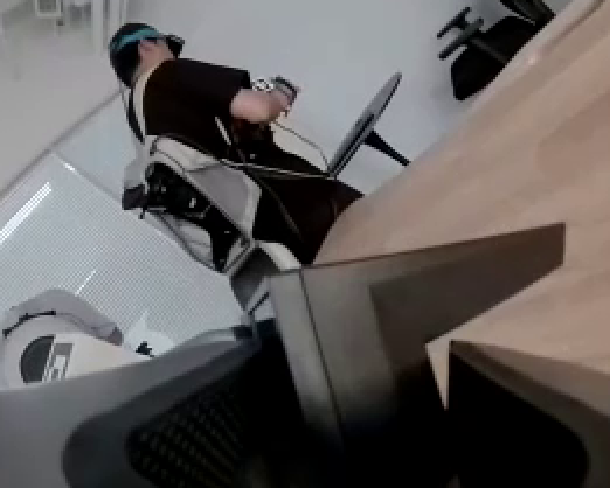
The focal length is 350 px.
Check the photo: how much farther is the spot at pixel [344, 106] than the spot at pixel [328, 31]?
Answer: 0.40 metres
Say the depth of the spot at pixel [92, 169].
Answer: 2.26 metres
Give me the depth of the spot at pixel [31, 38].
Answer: 2.22 metres
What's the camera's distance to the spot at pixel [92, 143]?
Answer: 2.31 metres
